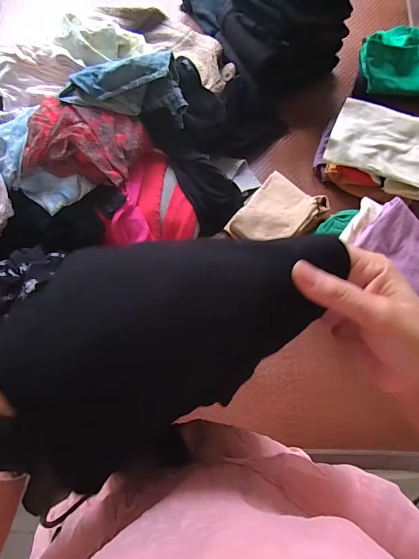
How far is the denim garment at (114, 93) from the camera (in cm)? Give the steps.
Opposite edges: (69, 76), (187, 103)
Actual size ≈ 26.8 cm
Size in the image = √((187 - 69)² + (103 - 76)²) = 121 px
Focal length ≈ 360 px
Distance from the camera = focal length · actual size / size in the image = 360 · 26.8 / 121 = 79.7 cm
